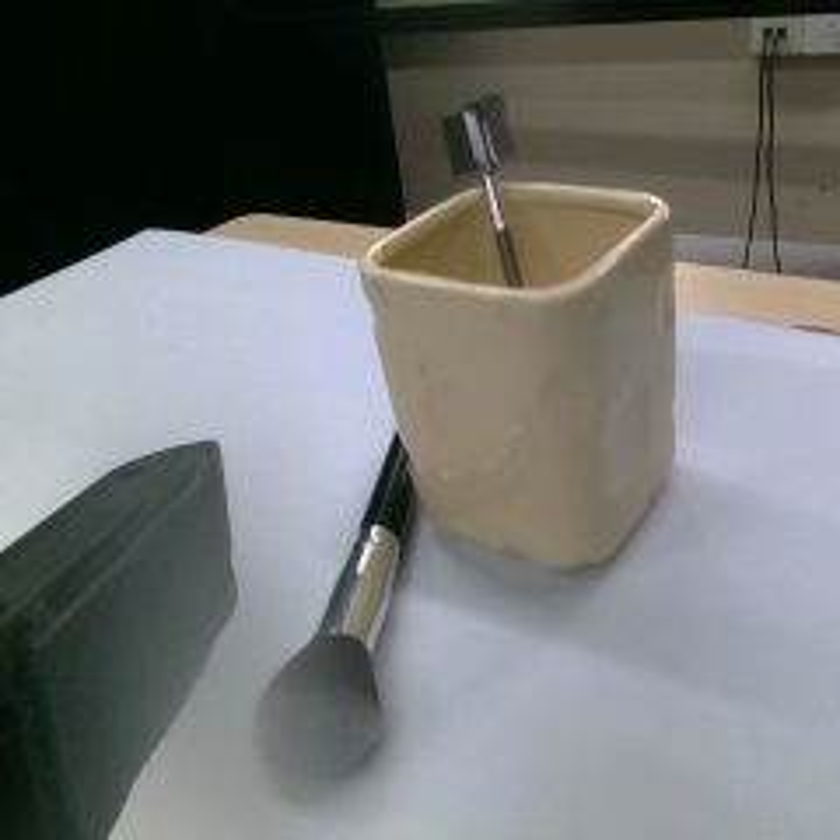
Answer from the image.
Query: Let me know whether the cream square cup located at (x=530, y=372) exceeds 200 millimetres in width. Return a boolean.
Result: False
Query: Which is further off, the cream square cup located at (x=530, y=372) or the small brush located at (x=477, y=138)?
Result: The small brush.
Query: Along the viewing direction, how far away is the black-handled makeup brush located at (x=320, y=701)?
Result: 203 millimetres.
